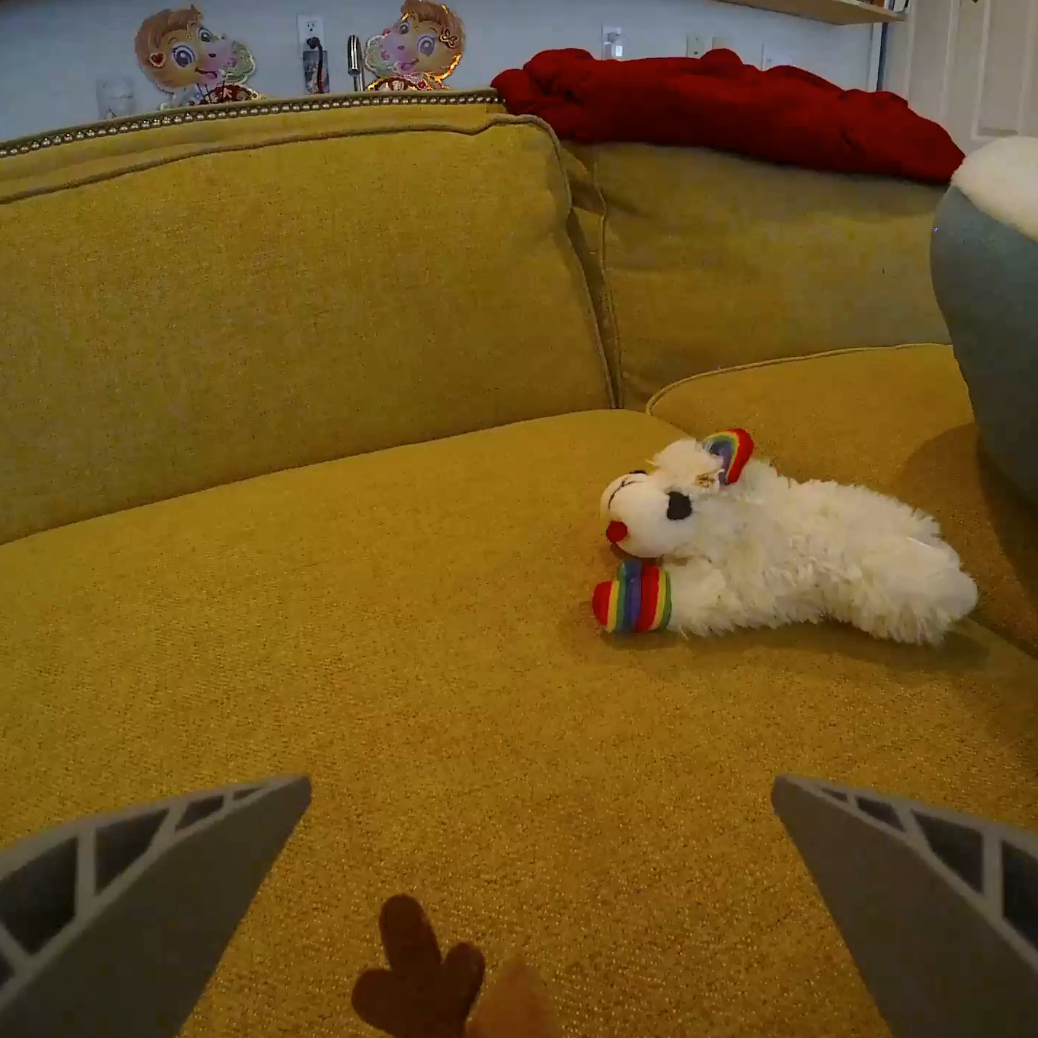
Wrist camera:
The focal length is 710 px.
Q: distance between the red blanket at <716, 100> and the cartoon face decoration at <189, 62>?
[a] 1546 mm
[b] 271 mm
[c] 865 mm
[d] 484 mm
[a]
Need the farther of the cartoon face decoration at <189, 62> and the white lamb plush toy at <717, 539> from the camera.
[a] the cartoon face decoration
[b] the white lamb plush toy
[a]
